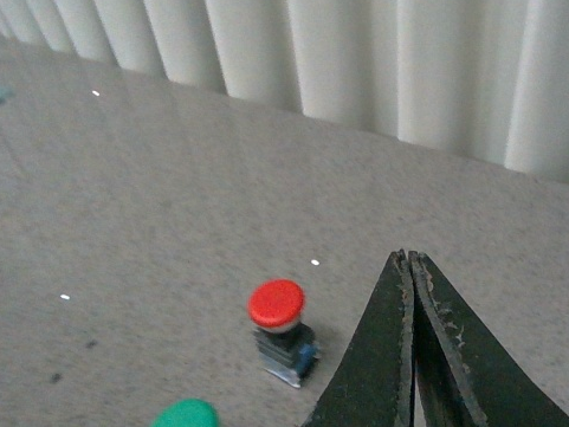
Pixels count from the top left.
Which border of the frame, left or right, lies nearest the green button seen at (191, 418)?
left
With pixel rows counted downward from the top edge, which has the smaller row number, the green button seen at (191, 418) or the red button seen at (275, 305)?
the red button
